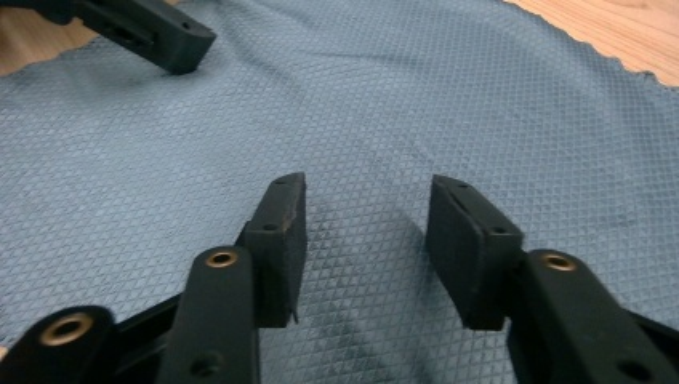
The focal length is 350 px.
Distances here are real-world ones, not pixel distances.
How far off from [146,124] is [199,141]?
0.023 m

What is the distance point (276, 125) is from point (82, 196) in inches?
2.75

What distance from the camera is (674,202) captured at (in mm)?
120

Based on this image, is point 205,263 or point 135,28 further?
point 135,28

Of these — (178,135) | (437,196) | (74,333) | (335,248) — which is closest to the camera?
(74,333)

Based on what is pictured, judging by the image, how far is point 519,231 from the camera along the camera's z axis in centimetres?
6.8

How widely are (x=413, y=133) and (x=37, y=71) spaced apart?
15.8cm

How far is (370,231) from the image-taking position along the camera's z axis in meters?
0.112

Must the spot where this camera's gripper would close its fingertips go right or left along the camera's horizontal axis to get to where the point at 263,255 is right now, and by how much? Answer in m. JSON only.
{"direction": "left", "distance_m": 0.024}

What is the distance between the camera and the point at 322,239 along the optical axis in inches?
4.34

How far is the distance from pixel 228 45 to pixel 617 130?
16.6 centimetres

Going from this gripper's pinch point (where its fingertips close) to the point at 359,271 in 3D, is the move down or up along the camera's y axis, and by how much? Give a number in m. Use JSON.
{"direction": "down", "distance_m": 0.017}

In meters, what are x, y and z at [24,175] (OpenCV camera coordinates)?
(-0.109, -0.006, 0.119)

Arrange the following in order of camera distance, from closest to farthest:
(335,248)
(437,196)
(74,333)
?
(74,333) < (437,196) < (335,248)

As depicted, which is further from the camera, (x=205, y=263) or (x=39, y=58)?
(x=39, y=58)

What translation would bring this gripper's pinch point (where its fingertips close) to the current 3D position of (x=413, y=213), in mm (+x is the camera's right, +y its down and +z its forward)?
(16, 1, 3)

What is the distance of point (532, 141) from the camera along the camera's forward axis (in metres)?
0.132

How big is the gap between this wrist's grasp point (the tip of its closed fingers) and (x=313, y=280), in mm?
27

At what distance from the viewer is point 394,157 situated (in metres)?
0.127

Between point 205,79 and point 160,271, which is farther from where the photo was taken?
point 205,79

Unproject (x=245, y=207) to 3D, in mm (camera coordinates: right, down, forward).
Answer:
(-31, 5, 115)

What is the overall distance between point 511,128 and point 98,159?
154 millimetres

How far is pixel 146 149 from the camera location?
0.126 metres

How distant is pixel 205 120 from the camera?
134 mm

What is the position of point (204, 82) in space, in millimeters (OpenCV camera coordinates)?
(-56, -45, 144)

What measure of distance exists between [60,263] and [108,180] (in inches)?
1.18

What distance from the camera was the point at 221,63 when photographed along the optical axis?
15.0cm
